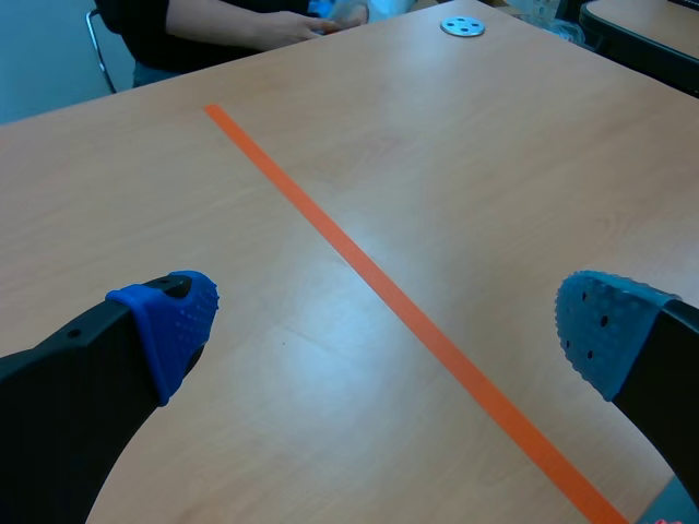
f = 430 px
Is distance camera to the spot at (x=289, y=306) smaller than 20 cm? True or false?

False

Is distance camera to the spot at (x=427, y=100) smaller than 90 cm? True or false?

True

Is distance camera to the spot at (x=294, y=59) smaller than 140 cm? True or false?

True

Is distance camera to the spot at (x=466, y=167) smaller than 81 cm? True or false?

True

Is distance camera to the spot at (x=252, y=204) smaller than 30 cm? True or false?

False

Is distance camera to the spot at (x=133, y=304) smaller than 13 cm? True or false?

True

